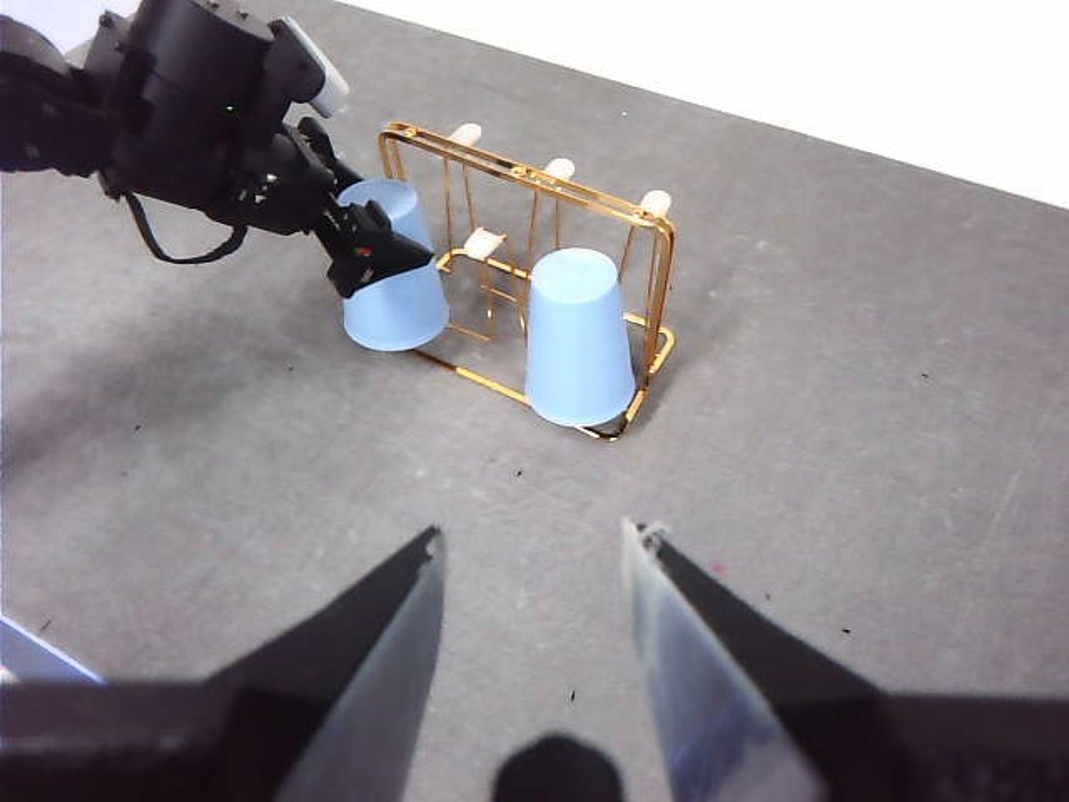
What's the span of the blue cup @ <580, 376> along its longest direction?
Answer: I'd say 0.124 m.
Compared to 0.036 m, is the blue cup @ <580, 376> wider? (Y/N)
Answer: Y
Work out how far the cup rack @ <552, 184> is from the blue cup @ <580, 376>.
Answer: Estimated: 0.139 m.
